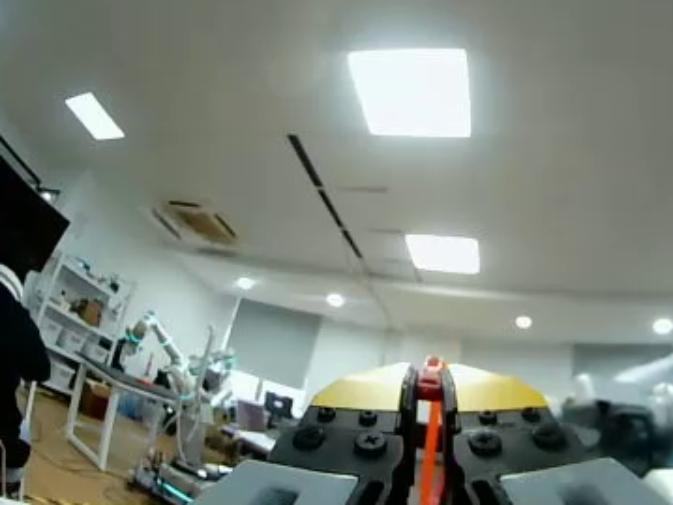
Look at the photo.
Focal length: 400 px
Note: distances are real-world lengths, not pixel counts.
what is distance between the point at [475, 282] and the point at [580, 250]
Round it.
1.2 m

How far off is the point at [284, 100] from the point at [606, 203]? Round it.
2.2 m

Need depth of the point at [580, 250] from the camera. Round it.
2.8 m

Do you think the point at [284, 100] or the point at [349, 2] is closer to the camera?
the point at [349, 2]

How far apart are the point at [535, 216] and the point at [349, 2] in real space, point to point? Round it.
1.9 m

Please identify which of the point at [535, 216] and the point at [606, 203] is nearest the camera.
the point at [606, 203]

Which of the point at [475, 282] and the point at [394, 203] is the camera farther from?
the point at [475, 282]

